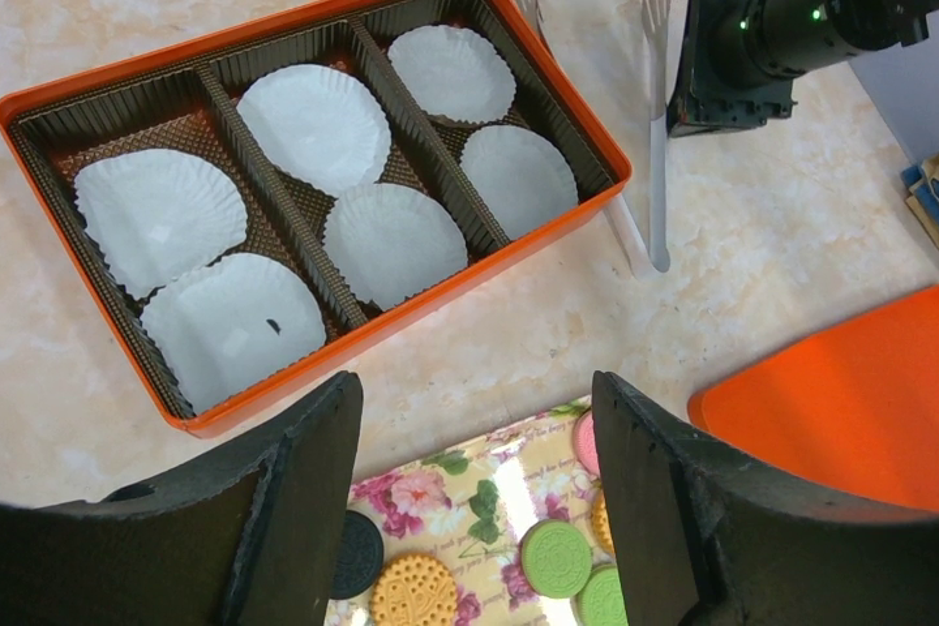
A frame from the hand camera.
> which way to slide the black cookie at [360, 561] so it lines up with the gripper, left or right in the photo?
right
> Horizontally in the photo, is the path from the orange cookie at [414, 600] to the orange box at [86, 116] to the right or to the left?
left
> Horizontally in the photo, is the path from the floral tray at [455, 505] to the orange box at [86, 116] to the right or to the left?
left
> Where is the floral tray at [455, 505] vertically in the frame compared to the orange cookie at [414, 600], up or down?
up
